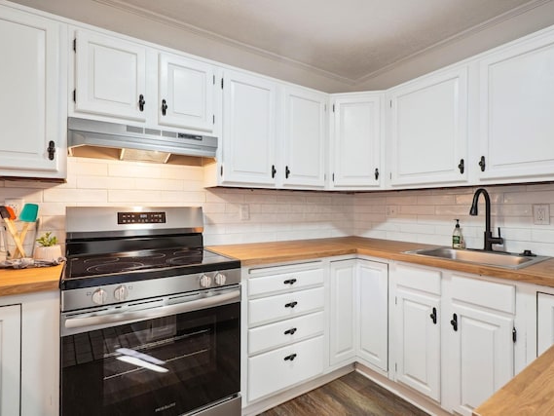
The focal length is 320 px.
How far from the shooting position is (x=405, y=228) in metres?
2.68

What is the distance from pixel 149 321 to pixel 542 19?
9.30 ft

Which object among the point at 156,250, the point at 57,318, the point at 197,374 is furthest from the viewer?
the point at 156,250

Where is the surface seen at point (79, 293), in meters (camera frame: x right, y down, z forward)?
(-0.82, 0.36, 1.36)

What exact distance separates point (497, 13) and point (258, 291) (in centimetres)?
233

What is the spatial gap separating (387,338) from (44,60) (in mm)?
2513

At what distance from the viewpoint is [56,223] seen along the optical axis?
1.90 metres

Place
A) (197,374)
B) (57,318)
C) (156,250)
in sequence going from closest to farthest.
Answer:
(57,318) → (197,374) → (156,250)

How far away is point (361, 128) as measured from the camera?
2.52 metres

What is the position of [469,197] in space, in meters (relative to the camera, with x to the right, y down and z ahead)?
(1.37, -0.08, 2.24)

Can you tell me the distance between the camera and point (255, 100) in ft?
7.33

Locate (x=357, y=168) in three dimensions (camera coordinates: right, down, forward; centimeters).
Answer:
(64, -32, 253)

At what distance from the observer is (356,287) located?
229 centimetres

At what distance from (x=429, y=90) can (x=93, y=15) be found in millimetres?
2222

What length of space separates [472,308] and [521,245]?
26.0 inches

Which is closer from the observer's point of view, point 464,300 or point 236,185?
point 464,300

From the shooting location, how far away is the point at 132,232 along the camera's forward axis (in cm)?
202

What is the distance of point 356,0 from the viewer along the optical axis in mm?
1953

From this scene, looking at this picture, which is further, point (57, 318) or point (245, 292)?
point (245, 292)

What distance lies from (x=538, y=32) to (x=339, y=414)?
7.89 ft

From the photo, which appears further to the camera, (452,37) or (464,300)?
(452,37)

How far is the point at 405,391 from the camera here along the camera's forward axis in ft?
6.77

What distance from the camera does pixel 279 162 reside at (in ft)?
7.74
